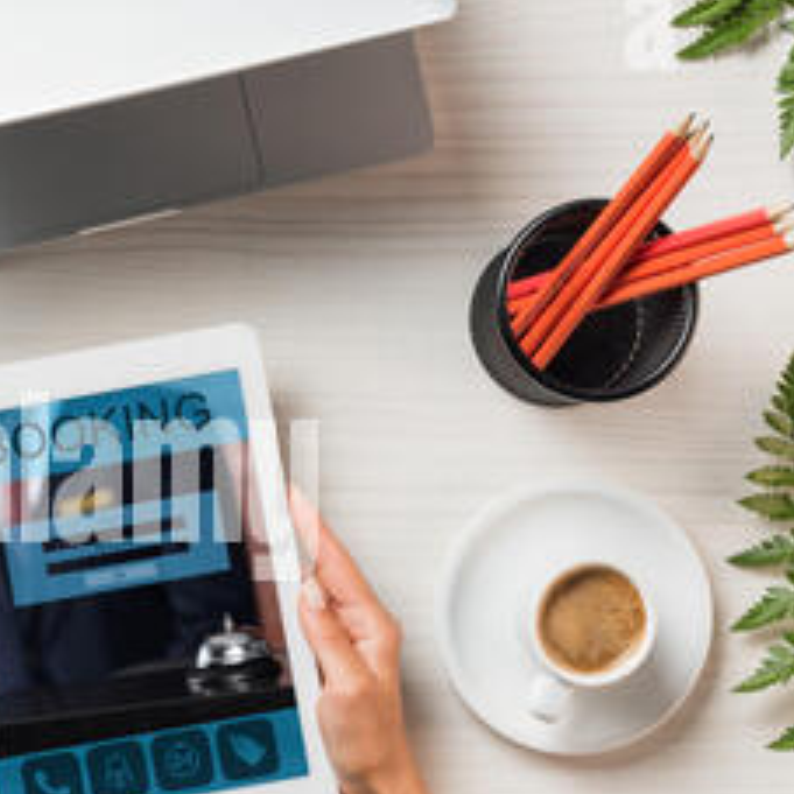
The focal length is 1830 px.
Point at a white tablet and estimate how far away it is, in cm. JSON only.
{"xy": [124, 606], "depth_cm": 86.5}
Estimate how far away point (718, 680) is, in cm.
87.9
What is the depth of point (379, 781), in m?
0.848
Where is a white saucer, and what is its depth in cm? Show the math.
Location: (526, 568)
Edge pixels: (438, 592), (711, 631)
Size in pixels = sqrt((711 - 438)^2 + (631 - 592)^2) = 276 px
Physical size ≈ 13.1 cm
Depth = focal length * physical size / size in pixels = 1830 * 13.1 / 276 = 86.9 cm
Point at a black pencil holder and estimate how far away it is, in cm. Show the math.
Location: (596, 341)
Edge pixels: (477, 285), (680, 362)
Size in pixels = sqrt((680 - 477)^2 + (362 - 285)^2) = 217 px
Physical size ≈ 9.9 cm
Depth = focal length * physical size / size in pixels = 1830 * 9.9 / 217 = 83.5 cm
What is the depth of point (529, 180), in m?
0.877
